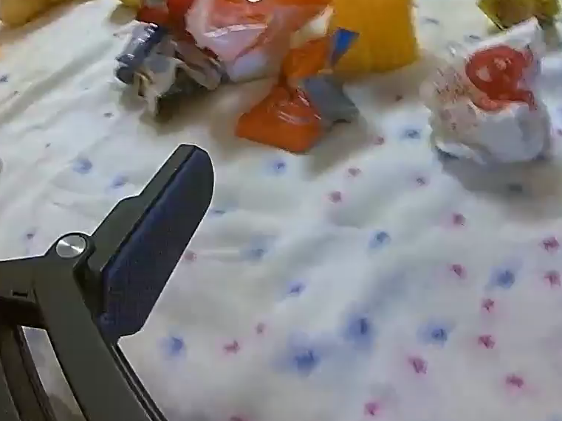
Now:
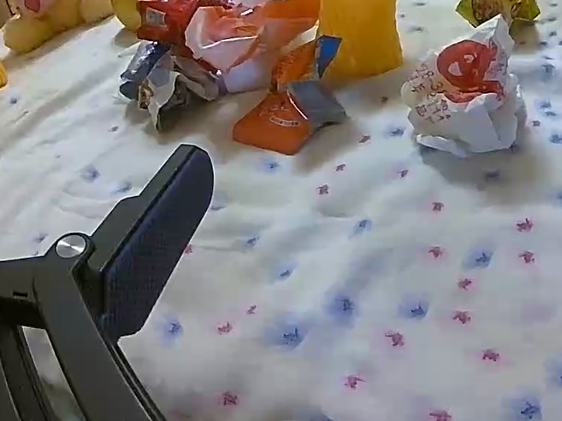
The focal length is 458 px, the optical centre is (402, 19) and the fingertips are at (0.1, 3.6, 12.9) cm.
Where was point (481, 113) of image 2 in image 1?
[512, 124]
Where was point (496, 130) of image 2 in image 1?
[525, 141]
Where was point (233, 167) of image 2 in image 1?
[238, 167]
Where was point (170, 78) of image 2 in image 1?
[170, 65]
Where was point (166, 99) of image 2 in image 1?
[165, 88]
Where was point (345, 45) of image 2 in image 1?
[361, 39]
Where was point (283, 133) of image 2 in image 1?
[291, 130]
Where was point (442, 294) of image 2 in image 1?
[466, 317]
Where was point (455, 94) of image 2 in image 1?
[483, 100]
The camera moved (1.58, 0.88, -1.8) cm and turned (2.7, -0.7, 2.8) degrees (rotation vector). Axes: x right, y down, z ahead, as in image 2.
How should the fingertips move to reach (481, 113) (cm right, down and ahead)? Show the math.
Same point in image 1: (512, 124)
Lens distortion: small
Without the rotation = (512, 124) rotated by (-2.7, 0.7, -2.8) degrees = (525, 142)
Disparity in x = 525 - 481 = 44 px
Pixels from centre = 525 - 402 = 123 px
Depth = (focal length × move right - pixels from centre × move ahead) / disparity = (458 × 1.58 - 123 × (-1.8)) / 44 = (723.64 - (-221.4)) / 44 = 945.04 / 44 = 21.5 cm
Right of the camera ≈ 3.8 cm
Down from the camera ≈ 4.6 cm
From the fingertips = (right, down, depth) - fingertips = (3.8, 4.6, 21.5) - (0.1, 3.6, 12.9) = (3.7, 1.0, 8.6) cm
Is that point where the fingertips would close? no
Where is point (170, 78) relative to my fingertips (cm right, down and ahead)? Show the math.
Same point in image 1: (170, 65)
Lens distortion: too large to triangulate
Depth by eye ≈ 28.5 cm
Right of the camera ≈ -16.0 cm
Down from the camera ≈ 4.1 cm
From the fingertips = (right, down, depth) - fingertips = (-16.0, 4.1, 28.5) - (0.1, 3.6, 12.9) = (-16.1, 0.5, 15.6) cm
Is that point where the fingertips would close? no
